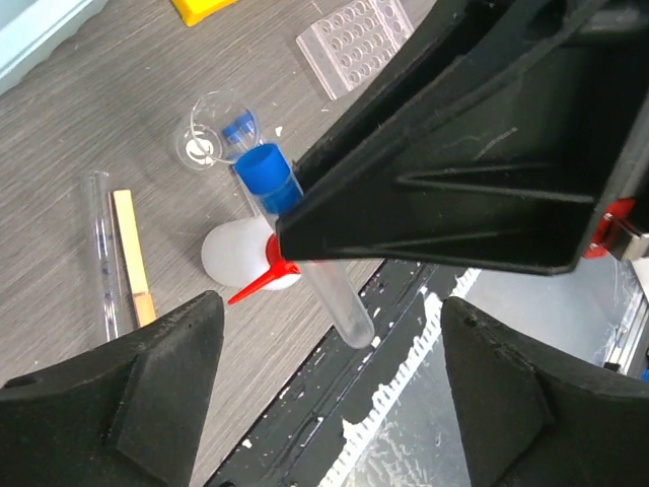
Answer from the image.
**To slide the wooden stick at (145, 309) away from the tube at (264, 171), which way should I push it, left or right, from the camera's view?**
left

**To set a cup at the far left of the pair in the image, next to which object should it go, the wooden stick at (145, 309) or the tube at (264, 171)?**
the wooden stick

